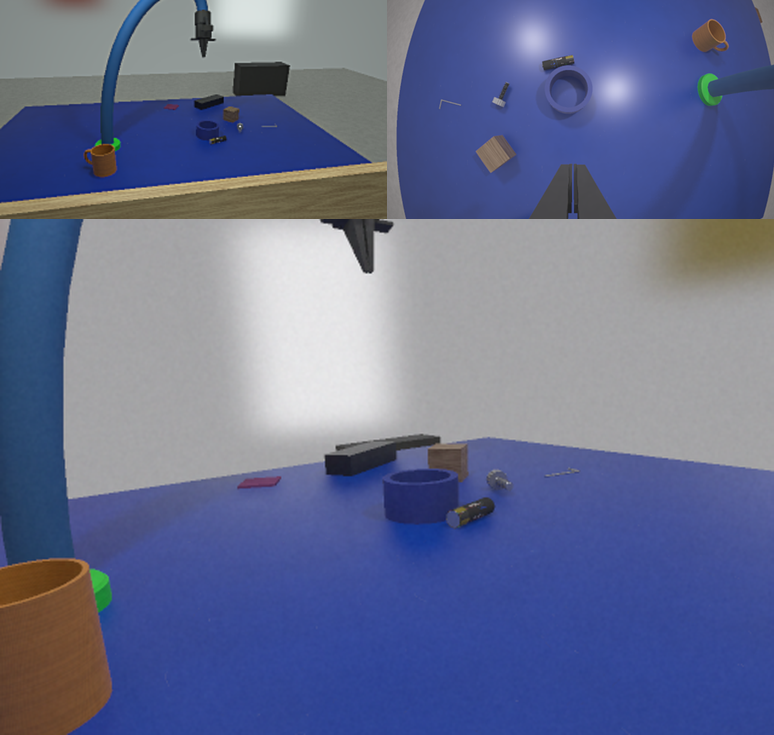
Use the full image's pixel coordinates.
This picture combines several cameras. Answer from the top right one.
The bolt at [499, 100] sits 0.37m from the camera.
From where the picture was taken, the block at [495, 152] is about 0.34m away.
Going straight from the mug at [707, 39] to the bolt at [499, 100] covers 0.54m.
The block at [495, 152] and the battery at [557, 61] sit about 0.23m from each other.
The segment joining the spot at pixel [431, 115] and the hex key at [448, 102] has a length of 0.07m.
